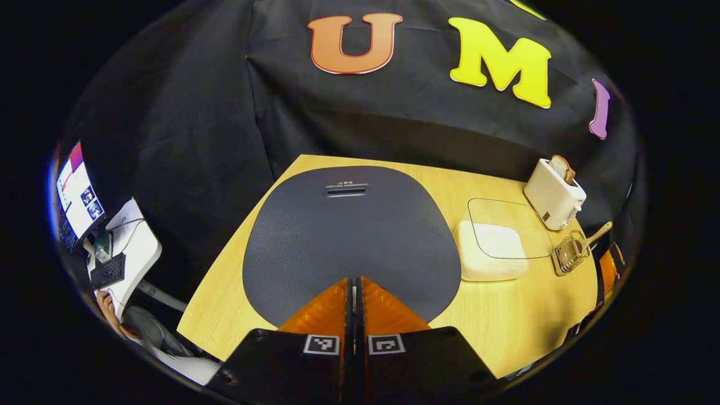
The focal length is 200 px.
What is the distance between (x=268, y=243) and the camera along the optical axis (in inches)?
6.75

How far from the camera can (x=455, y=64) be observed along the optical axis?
1.175 ft

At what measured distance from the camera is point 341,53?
0.42 metres

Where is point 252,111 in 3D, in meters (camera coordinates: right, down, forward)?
(-0.420, -0.400, 0.608)

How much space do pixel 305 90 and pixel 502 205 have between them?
26.41 inches

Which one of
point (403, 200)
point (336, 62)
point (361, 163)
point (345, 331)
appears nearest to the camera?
point (345, 331)

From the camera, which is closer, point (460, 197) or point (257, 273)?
point (257, 273)

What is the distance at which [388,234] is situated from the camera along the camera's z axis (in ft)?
0.60

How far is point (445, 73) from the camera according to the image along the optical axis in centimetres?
39.0

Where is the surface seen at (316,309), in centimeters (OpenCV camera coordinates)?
(-2.5, 7.2, 9.8)

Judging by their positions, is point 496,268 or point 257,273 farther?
point 496,268

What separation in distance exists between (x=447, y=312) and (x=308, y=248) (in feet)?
0.84

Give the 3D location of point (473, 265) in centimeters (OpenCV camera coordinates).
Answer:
(17.8, 11.2, 25.9)

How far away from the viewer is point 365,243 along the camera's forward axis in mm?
175

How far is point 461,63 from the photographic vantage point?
34.9 centimetres

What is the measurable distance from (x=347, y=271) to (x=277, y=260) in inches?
2.51

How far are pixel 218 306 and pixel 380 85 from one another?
0.71 metres

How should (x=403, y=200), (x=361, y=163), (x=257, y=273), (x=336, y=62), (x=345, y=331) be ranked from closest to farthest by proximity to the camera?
1. (x=345, y=331)
2. (x=257, y=273)
3. (x=403, y=200)
4. (x=336, y=62)
5. (x=361, y=163)

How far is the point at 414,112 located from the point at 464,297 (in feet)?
1.75

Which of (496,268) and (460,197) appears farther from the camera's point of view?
(460,197)

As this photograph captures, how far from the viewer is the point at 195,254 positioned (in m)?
0.69

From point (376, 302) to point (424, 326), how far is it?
38mm

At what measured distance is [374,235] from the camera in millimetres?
182
